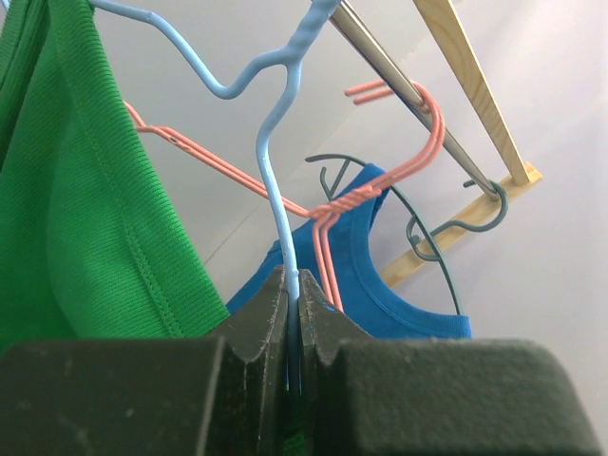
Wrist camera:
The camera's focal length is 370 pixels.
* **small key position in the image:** No small key visible.
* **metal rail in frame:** Yes.
